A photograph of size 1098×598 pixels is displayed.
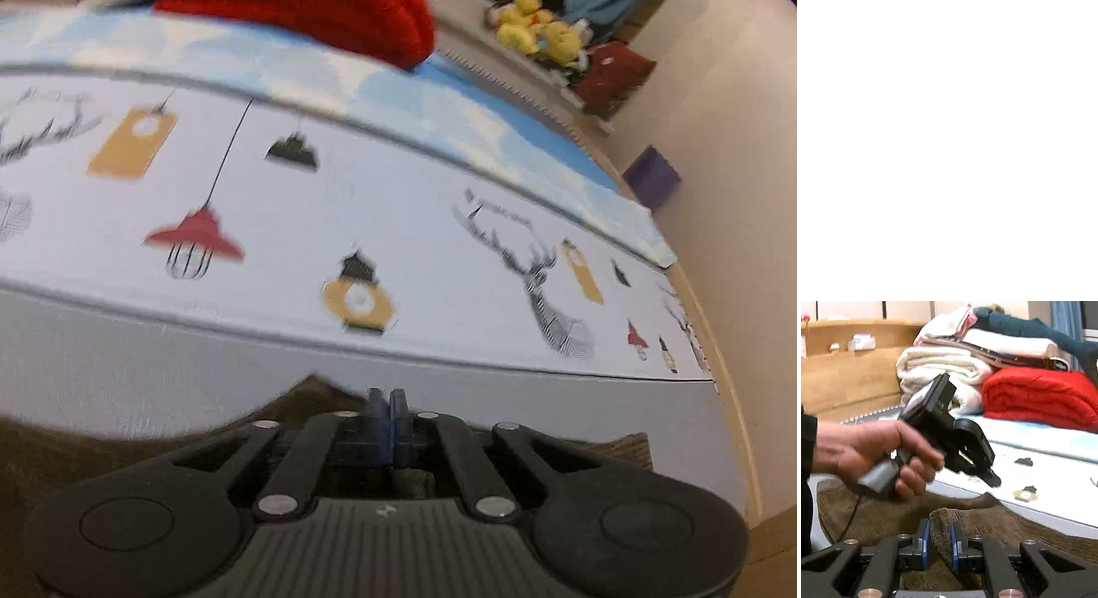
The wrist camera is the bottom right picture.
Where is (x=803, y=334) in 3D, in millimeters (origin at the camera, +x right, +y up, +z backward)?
(-752, 625, -982)

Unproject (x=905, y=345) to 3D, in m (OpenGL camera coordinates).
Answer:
(-0.302, 0.733, -1.547)

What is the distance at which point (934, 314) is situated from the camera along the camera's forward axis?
5.902 ft

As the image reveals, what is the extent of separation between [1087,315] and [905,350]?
176.2 centimetres

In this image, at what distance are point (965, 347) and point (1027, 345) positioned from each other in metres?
0.337

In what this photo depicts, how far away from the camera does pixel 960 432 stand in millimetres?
308

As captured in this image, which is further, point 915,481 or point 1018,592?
point 915,481

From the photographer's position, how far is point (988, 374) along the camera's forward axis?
1.185m

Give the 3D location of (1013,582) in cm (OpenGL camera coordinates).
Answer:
(1.9, -3.8, -6.0)

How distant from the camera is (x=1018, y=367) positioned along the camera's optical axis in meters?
1.093

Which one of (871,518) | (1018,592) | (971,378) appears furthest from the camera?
(971,378)

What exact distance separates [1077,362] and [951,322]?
0.722 m

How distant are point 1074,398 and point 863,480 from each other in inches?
35.56

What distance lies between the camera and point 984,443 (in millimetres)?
314

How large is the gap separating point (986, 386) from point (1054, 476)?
0.634 meters

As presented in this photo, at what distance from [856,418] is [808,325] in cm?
61.9

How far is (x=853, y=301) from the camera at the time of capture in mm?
1234

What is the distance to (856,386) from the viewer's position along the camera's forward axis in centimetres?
129.5

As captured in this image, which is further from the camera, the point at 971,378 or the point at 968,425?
the point at 971,378

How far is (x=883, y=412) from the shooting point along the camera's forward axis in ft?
4.606

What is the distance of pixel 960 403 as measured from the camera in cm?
122.0

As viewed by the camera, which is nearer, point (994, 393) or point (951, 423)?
point (951, 423)

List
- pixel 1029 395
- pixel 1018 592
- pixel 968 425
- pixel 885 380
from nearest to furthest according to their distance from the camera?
pixel 1018 592
pixel 968 425
pixel 1029 395
pixel 885 380
